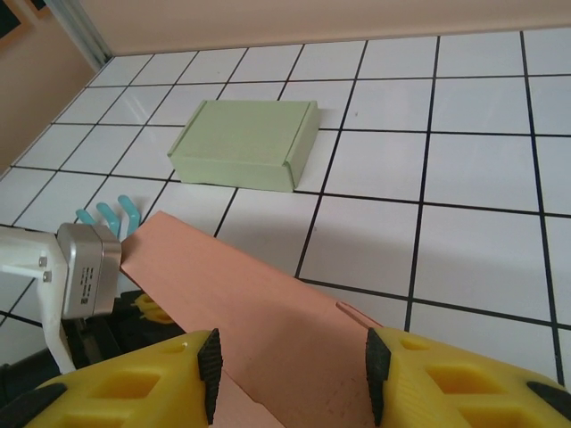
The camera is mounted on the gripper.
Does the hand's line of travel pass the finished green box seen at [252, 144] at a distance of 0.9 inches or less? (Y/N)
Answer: N
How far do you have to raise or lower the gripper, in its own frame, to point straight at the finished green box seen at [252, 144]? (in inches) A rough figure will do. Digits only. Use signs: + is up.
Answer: -1
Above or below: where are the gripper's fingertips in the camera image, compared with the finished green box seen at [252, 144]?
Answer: below
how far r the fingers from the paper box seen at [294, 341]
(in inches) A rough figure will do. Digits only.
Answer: 1
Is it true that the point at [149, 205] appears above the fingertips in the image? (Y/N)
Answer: Y
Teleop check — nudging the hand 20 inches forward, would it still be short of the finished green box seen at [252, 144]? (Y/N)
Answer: N
